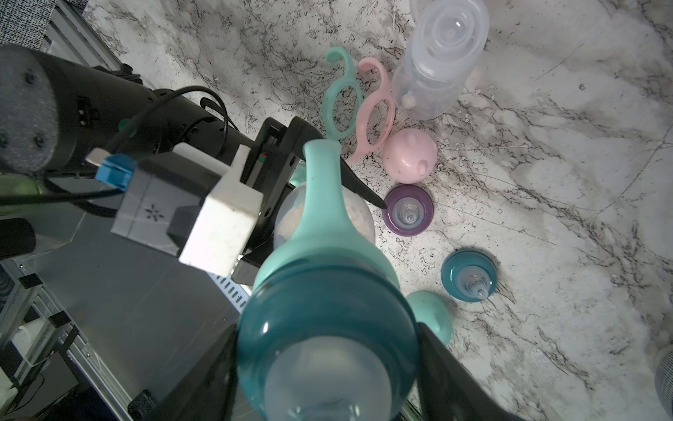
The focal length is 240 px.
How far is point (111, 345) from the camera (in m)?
0.51
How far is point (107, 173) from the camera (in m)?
0.10
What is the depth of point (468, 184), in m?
0.31
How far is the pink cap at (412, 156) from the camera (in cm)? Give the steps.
True size ~ 6.4 cm
Opposite edges: (382, 156), (437, 156)
Size in the image = 437 - 382 = 55 px
Distance = focal length * true size / size in the image = 240 * 6.4 / 55 = 27.9 cm
